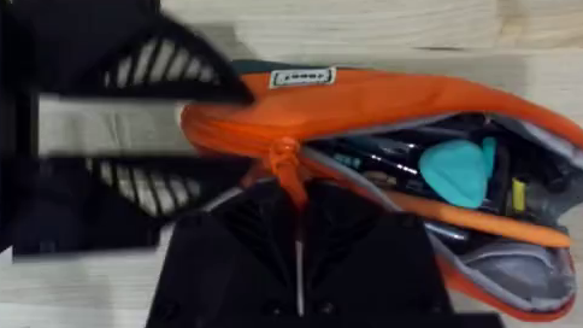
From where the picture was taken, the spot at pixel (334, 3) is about 28.2cm away.
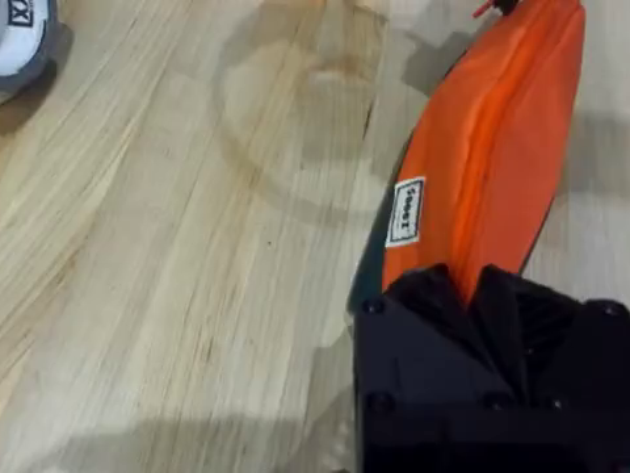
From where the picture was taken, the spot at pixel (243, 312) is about 25.4cm away.
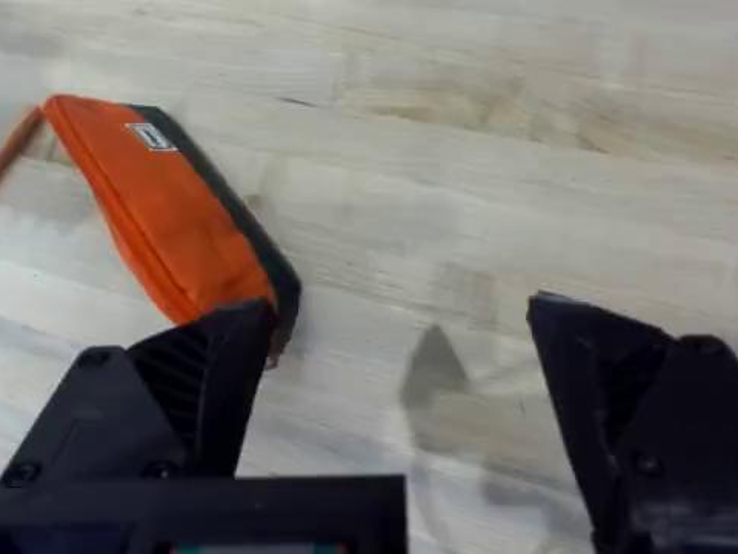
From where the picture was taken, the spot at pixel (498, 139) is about 39.7cm away.
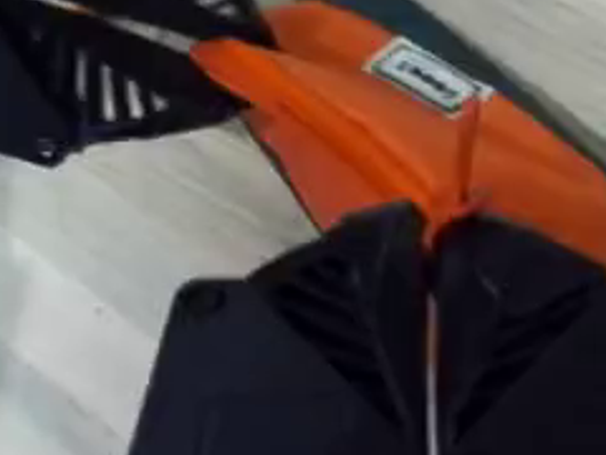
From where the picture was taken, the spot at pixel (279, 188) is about 35.9cm away.
